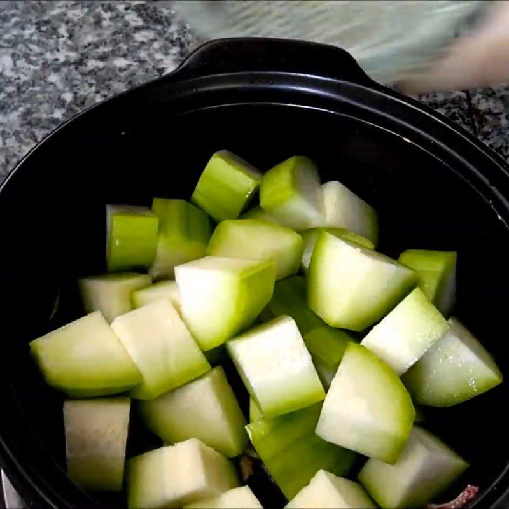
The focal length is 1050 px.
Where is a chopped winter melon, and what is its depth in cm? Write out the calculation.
Location: (367, 406)
Endpoints: (349, 344), (382, 460)
Apparent size = √((382 - 349)² + (460 - 344)²) = 121 px
Actual size ≈ 4.9 cm
Distance = focal length × actual size / apparent size = 1050 × 4.9 / 121 = 42.5 cm
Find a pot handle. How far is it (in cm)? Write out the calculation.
Location: (270, 60)
Endpoints: (167, 75), (356, 62)
Apparent size = √((356 - 167)² + (75 - 62)²) = 189 px
Actual size ≈ 8.6 cm
Distance = focal length × actual size / apparent size = 1050 × 8.6 / 189 = 47.8 cm
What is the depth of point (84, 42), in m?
0.597
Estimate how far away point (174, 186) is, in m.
0.510
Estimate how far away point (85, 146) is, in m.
0.470
